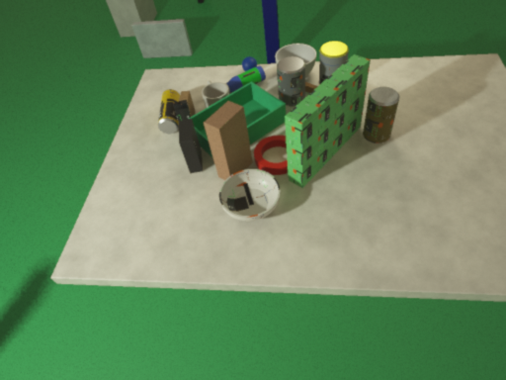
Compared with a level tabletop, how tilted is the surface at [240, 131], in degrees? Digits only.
90
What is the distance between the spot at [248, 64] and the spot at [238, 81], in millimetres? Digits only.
86
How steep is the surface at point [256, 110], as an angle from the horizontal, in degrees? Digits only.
0
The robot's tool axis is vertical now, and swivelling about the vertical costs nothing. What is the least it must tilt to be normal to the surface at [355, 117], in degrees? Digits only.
90
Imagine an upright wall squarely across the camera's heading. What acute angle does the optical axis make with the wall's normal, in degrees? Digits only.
51
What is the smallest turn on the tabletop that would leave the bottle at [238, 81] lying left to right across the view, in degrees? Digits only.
30
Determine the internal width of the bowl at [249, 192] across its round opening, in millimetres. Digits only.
124
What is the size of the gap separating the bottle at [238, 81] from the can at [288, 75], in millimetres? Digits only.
73
